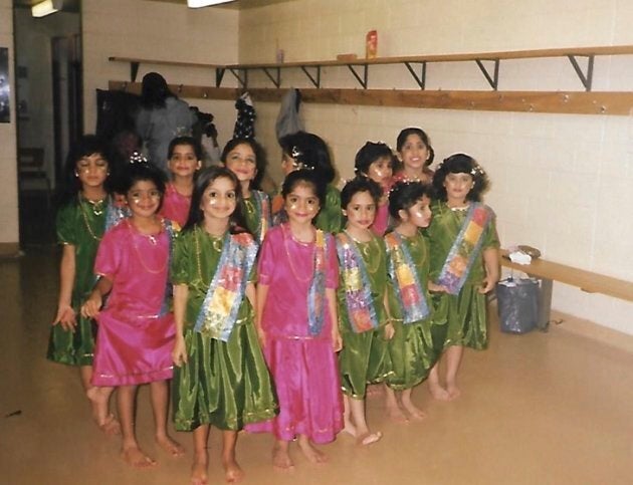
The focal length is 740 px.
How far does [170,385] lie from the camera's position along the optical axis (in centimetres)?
294

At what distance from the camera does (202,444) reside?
2.57 m

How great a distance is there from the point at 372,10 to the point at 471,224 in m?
2.82

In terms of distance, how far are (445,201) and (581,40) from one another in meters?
1.37

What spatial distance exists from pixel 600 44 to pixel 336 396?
237 cm

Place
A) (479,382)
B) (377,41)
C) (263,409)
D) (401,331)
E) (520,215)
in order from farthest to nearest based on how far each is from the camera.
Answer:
1. (377,41)
2. (520,215)
3. (479,382)
4. (401,331)
5. (263,409)

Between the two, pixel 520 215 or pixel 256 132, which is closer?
pixel 520 215

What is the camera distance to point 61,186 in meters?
2.96

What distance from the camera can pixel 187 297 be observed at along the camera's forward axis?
2.46 metres

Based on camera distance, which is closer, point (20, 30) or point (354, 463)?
point (354, 463)

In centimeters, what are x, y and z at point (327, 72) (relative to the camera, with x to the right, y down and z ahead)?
(9, -141, 620)

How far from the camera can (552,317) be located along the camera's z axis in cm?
436

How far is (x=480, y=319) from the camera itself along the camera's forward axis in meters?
3.25

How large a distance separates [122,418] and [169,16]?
5148 millimetres

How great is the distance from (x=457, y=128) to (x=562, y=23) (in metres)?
1.01

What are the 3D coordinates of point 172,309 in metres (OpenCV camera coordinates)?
(-0.51, 0.24, 2.64)

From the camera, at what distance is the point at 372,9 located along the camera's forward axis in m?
5.48

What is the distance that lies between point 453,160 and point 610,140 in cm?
117

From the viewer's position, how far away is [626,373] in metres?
3.64

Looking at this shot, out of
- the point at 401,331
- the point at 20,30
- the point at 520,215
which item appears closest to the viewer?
the point at 401,331

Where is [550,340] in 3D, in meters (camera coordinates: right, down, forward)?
(1.29, 0.55, 4.12)

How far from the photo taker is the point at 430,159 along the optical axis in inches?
152

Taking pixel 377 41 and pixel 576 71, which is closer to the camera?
pixel 576 71
